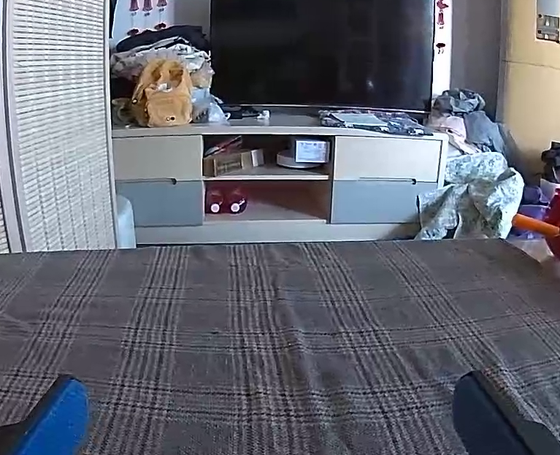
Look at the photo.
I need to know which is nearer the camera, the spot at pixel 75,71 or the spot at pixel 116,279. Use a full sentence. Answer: In the comparison between the spot at pixel 75,71 and the spot at pixel 116,279, the closer to the camera is the spot at pixel 116,279.
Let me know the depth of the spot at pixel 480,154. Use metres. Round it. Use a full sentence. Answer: The camera's distance to the spot at pixel 480,154 comes out to 1.83 m.
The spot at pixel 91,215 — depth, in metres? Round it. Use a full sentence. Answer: The camera sees the spot at pixel 91,215 at a depth of 1.11 m.
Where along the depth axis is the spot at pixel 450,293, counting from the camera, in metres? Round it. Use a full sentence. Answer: From the lens, the spot at pixel 450,293 is about 0.58 m away.
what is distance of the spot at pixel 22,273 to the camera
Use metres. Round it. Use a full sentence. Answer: The picture puts the spot at pixel 22,273 at a depth of 0.61 m.
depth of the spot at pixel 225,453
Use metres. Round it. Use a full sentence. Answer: The camera's distance to the spot at pixel 225,453 comes out to 0.32 m.
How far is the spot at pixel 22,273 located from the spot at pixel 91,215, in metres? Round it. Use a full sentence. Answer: From the spot at pixel 22,273 to the spot at pixel 91,215 it is 0.52 m.
